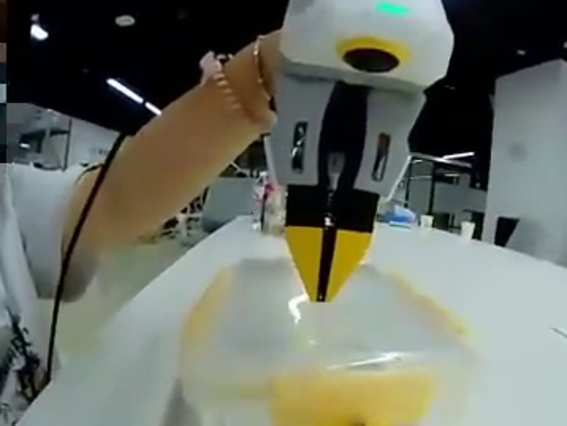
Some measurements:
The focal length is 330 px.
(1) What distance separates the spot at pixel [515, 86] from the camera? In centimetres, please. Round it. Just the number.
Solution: 282
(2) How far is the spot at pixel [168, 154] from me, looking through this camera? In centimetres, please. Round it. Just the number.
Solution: 25
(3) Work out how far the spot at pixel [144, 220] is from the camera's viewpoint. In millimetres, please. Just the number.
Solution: 291
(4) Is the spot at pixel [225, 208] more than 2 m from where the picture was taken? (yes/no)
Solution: Yes
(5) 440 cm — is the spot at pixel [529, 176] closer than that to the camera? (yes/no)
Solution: Yes
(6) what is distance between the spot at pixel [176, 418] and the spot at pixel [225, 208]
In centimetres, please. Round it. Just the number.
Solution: 262
